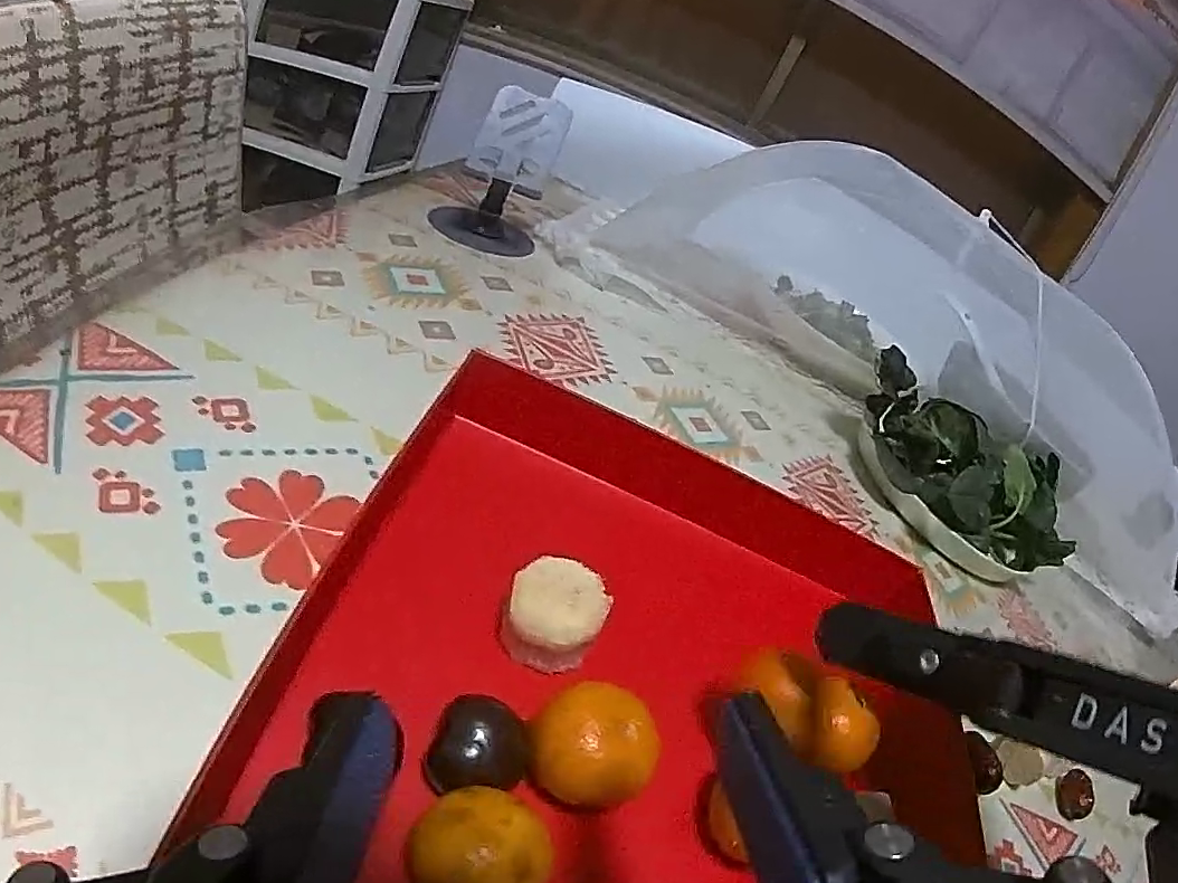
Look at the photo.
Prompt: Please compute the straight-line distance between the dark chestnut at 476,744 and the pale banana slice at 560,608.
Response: 2.2 inches

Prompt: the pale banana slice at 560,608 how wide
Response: 1.2 inches

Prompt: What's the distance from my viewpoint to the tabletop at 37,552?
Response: 6.7 inches

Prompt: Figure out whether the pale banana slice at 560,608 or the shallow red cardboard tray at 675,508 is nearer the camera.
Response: the pale banana slice

